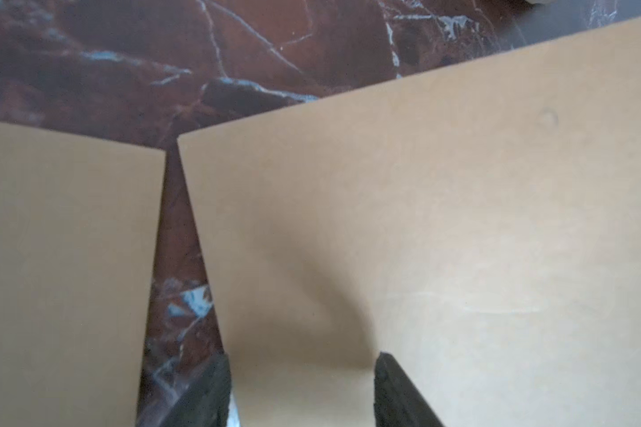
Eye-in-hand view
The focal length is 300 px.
How far is it from the fingertips to the paper seen at x=477, y=218, in mm? A rough figure will do.
70 millimeters
